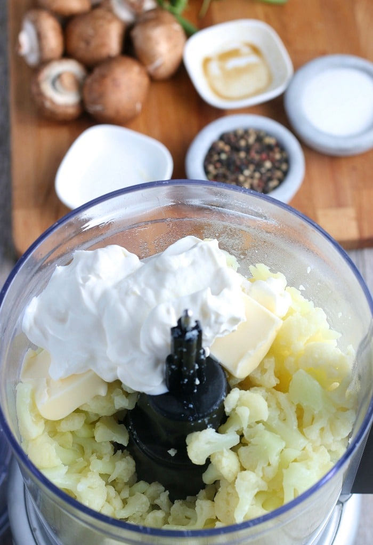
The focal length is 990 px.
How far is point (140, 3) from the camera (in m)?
0.733
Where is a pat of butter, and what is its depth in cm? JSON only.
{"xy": [60, 389], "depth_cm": 42.5}
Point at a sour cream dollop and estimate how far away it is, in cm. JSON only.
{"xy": [131, 310], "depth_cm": 40.6}
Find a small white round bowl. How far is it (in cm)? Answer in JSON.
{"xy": [254, 123], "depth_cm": 70.5}
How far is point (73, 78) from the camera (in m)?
0.711
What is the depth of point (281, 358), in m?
0.439
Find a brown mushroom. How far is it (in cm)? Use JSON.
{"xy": [158, 42], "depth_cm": 71.3}
